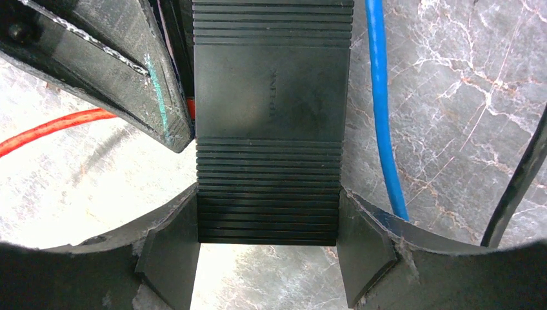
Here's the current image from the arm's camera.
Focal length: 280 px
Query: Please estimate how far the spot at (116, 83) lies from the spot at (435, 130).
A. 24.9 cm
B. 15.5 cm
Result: B. 15.5 cm
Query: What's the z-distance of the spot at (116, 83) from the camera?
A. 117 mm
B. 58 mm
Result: A. 117 mm
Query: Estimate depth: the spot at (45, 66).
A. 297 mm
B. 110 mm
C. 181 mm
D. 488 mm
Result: B. 110 mm
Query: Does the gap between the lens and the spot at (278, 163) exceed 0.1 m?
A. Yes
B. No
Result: A. Yes
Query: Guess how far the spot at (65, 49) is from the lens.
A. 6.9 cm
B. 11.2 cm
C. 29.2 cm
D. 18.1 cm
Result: B. 11.2 cm
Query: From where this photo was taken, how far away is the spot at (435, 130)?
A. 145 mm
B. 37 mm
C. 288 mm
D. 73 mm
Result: A. 145 mm
